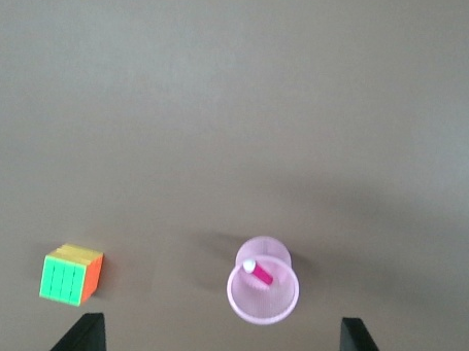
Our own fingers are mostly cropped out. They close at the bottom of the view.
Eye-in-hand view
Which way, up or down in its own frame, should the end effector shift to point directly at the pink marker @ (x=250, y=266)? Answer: Down.
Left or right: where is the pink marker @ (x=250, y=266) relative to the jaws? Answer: Right.
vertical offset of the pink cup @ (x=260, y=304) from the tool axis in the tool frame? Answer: 125 mm down.
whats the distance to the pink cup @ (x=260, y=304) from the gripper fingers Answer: 392 mm.
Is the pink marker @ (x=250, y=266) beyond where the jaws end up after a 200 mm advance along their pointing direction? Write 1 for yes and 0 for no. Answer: 1
